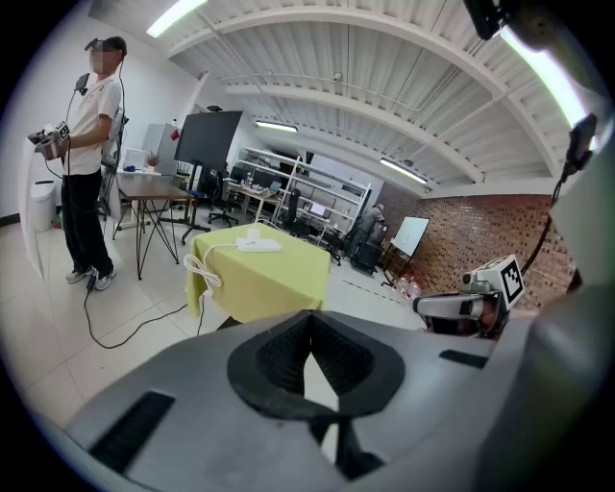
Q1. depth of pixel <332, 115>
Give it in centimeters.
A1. 246.2 cm

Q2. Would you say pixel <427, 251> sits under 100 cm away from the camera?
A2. no

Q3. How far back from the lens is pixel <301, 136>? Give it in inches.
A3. 145.0 in

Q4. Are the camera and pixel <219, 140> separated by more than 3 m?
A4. no

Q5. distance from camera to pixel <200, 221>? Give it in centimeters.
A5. 230.5 cm

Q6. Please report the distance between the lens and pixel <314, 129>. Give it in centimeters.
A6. 330.8 cm

